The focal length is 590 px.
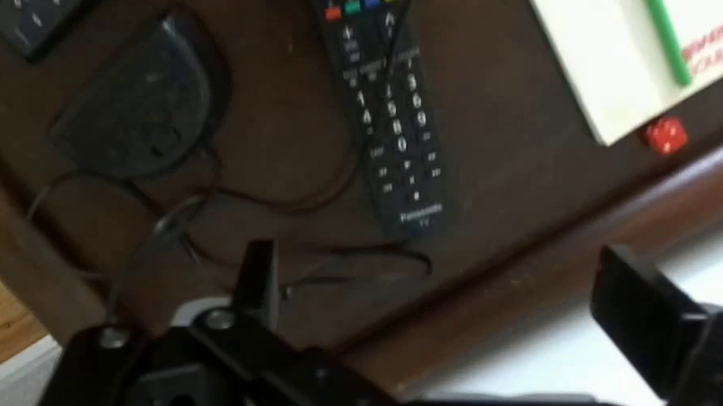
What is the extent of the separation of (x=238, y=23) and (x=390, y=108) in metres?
0.100

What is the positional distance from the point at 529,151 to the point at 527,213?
0.137 ft

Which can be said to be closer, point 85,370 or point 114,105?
point 85,370

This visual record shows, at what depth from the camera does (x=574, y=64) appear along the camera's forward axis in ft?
1.171

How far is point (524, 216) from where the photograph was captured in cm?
39.2

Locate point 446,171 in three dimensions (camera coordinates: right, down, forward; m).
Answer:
(0.049, -0.018, 0.349)

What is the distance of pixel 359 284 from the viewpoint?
39.9 cm

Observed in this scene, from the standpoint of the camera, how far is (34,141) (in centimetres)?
34.4

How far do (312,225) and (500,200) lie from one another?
12.2cm

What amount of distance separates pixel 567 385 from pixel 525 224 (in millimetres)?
106

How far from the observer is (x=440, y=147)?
13.52 inches

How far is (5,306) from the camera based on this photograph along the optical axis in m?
1.090

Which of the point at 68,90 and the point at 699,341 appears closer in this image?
the point at 699,341

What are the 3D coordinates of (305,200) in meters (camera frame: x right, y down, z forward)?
(-0.036, -0.001, 0.375)

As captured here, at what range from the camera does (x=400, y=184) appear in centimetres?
35.0

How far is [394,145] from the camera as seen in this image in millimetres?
339

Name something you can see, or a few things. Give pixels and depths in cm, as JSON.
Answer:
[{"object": "cream-covered book", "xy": [575, 0], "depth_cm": 34.3}, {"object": "thin green pencil", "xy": [663, 23], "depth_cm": 35.0}, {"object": "tiny red spotted die", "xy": [666, 134], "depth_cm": 37.1}]

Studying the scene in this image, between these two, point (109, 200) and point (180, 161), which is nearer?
point (180, 161)
